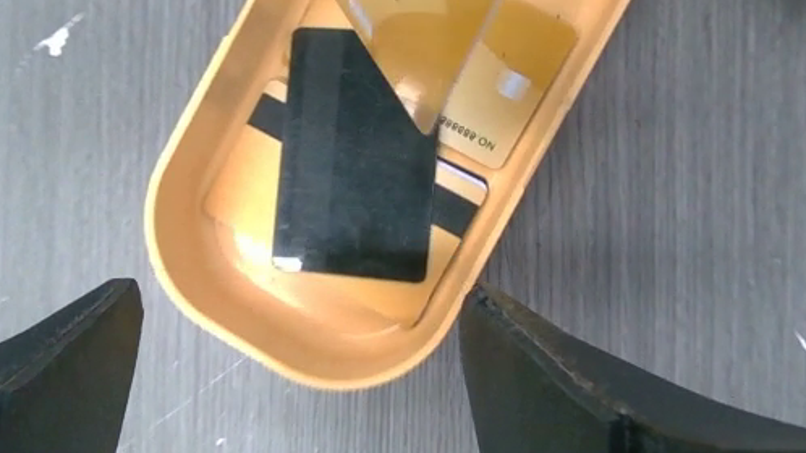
In a horizontally flipped copy of this photo, is the small chip at [513, 75] to the left or right of the black card at [355, 164]?
(1) right
(2) left
(2) left

If you subtract the horizontal image position of the black card at [355, 164] from that of the small chip at [513, 75], measured from the left edge, is the result positive?
(1) no
(2) yes
(2) yes

